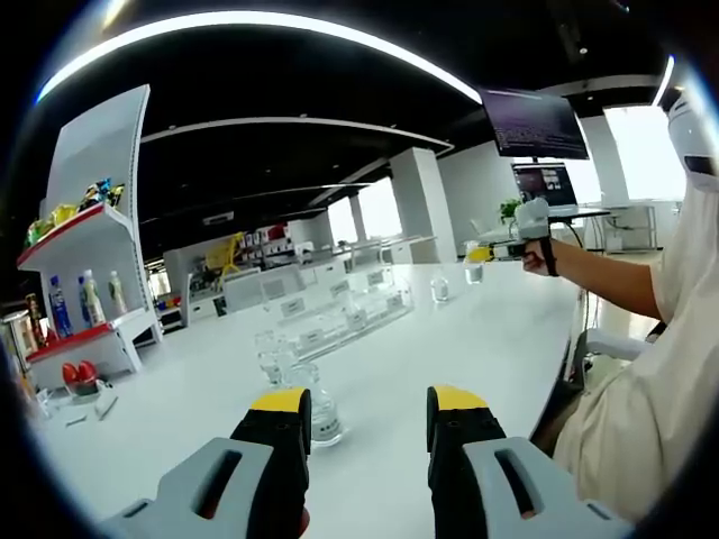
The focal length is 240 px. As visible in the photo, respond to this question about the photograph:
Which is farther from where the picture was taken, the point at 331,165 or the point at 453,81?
the point at 331,165

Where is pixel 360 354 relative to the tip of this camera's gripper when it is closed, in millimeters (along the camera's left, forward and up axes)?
(11, 294, -96)

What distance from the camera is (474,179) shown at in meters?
4.642

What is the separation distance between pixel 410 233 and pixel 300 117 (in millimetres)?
3190

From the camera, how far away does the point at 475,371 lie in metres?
0.282

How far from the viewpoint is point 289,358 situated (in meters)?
0.272

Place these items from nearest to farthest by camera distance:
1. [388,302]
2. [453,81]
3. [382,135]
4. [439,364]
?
[439,364]
[388,302]
[453,81]
[382,135]

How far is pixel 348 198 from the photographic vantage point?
220.99 inches

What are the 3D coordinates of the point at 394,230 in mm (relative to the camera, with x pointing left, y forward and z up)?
(-624, 5320, 982)

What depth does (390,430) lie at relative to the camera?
0.217 meters

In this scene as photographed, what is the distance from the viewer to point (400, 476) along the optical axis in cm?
15.1

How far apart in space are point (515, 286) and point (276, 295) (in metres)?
1.143

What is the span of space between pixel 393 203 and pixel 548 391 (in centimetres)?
533.1

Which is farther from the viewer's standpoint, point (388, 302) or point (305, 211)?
point (305, 211)

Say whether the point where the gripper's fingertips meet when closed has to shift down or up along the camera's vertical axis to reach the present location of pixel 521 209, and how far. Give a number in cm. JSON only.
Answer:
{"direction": "up", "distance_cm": 17.3}

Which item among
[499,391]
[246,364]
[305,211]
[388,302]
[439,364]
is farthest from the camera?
[305,211]

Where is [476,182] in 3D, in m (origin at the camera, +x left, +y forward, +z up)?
(-2.443, 4.630, 2.043)

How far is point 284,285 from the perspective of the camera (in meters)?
1.283

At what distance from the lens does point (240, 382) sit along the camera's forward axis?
0.369 m

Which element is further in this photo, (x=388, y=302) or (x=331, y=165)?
(x=331, y=165)

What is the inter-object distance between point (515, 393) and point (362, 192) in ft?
18.623

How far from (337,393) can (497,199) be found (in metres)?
5.229

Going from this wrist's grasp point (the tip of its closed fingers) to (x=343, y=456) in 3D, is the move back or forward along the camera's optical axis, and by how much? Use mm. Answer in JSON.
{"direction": "forward", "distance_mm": 64}

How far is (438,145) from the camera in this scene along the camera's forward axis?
4466 millimetres

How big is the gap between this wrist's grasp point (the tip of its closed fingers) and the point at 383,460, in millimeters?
138

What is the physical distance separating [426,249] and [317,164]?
9.040 feet

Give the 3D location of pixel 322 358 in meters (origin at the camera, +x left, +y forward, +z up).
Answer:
(0.084, 0.428, -0.161)
